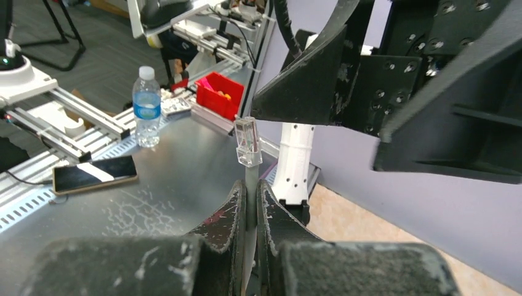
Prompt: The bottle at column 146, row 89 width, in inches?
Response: 2.4 inches or so.

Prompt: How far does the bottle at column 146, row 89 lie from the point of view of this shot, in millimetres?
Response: 612 millimetres, roughly.

